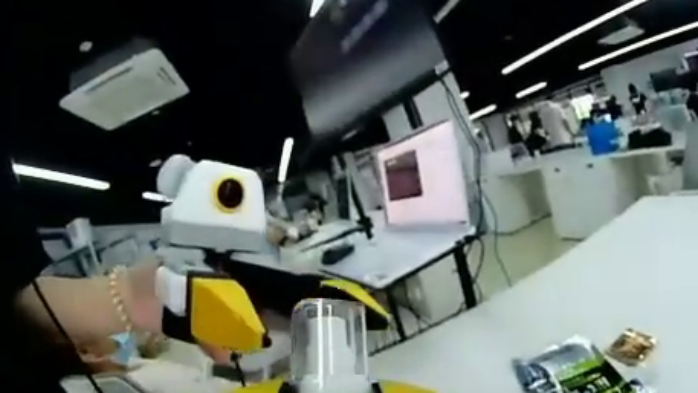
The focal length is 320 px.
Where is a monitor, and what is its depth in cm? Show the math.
Pixel: (420, 170)
Edge pixels: (414, 133), (430, 225)
Apparent size = √((430 − 414)² + (225 − 133)²) = 93 px
Real size ≈ 22.7 cm
Distance = focal length × real size / apparent size = 320 × 22.7 / 93 = 78.1 cm
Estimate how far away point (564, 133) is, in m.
3.315
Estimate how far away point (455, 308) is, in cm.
206.3
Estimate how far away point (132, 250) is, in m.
4.376
